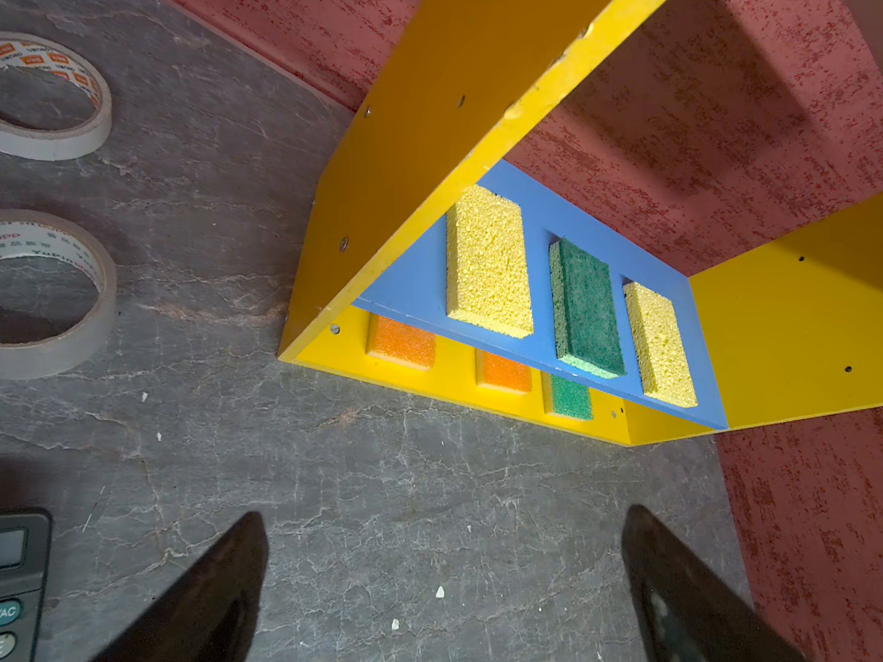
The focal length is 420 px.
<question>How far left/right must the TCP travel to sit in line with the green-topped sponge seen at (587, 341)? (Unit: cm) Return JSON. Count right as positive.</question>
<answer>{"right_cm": 12.9}</answer>
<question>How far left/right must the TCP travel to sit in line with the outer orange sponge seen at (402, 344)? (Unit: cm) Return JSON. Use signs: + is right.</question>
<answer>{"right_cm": -3.8}</answer>
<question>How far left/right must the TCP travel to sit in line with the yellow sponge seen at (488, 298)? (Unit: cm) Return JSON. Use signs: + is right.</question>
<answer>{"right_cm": 3.7}</answer>
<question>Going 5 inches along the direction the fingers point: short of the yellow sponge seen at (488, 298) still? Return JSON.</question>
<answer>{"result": true}</answer>
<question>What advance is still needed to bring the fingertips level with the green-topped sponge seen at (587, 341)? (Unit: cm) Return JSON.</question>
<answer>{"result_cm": 24.9}</answer>
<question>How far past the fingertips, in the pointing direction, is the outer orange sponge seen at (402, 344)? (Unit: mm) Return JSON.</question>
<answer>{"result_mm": 286}</answer>
